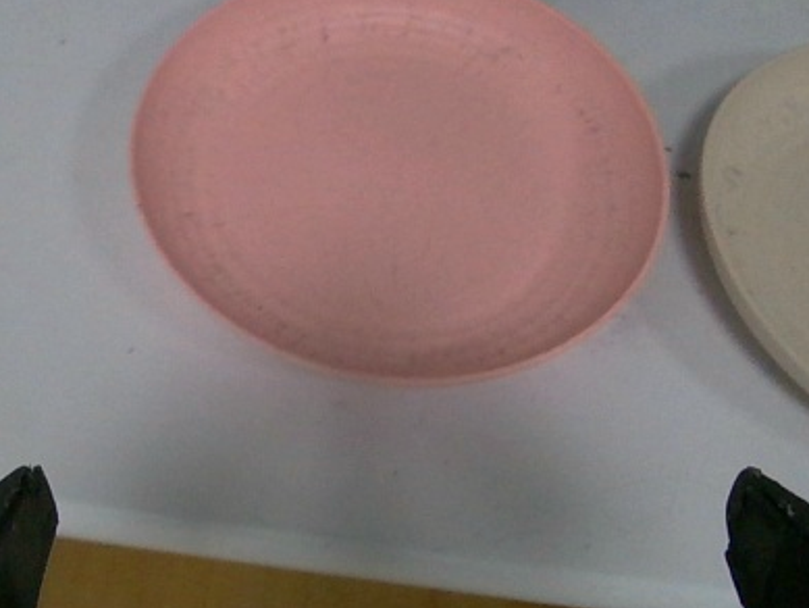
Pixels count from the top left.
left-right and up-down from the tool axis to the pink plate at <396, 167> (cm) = 3.7 right, then 6.9 down
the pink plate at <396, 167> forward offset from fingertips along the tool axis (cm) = 28.3
